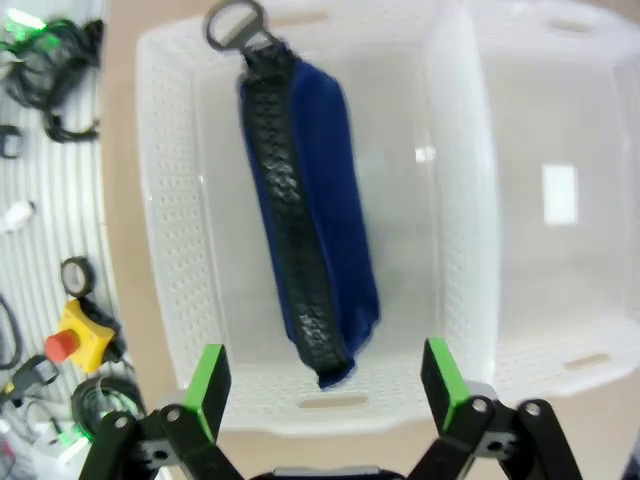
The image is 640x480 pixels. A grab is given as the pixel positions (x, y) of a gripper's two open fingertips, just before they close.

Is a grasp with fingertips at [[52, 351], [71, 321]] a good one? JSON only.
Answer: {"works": true}

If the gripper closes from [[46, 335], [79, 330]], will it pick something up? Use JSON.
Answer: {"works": true}

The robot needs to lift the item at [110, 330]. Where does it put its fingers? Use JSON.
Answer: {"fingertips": [[58, 316], [70, 365]]}

